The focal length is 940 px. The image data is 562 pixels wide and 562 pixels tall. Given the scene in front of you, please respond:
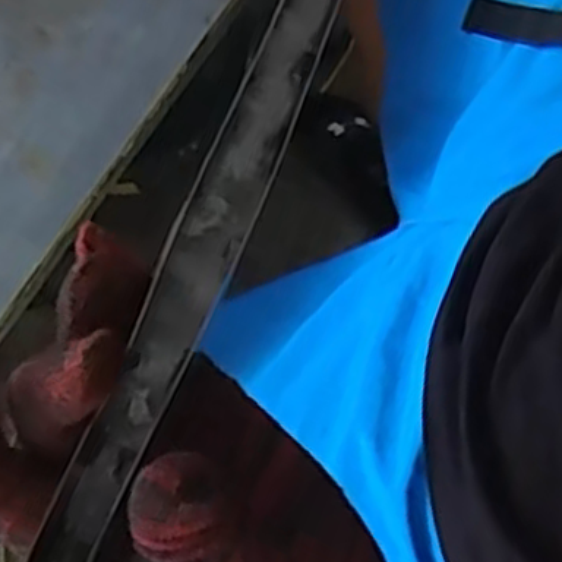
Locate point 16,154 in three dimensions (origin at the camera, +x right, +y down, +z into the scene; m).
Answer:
(-0.149, -0.071, 0.520)

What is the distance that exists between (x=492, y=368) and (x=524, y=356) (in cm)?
2.0

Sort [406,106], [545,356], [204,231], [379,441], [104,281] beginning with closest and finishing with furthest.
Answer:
[104,281]
[204,231]
[545,356]
[379,441]
[406,106]

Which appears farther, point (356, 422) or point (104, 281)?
point (356, 422)

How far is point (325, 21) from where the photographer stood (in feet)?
1.154

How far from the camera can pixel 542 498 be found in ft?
1.305

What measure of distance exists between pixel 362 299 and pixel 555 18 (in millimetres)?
198

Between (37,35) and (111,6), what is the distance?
0.153 feet

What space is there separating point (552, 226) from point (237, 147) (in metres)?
0.188

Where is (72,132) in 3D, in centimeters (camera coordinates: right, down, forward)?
(-11.8, -8.4, 52.4)

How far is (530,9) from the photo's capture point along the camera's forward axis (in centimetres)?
56.2

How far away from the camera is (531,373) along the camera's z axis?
1.371 ft

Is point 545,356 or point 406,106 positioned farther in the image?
point 406,106

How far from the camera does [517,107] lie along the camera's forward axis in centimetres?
54.4

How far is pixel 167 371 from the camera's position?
0.975 feet

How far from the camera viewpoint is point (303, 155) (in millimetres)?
1271

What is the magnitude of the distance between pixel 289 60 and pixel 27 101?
0.235 m

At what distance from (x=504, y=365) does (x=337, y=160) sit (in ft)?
2.794

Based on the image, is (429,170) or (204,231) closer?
(204,231)

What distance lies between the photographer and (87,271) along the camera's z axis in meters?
0.258

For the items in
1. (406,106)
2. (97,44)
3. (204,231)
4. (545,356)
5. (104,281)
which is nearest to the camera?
(104,281)

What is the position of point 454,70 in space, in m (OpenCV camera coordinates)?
(0.109, -0.132, 0.592)

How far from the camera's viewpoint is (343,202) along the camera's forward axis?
130.1cm
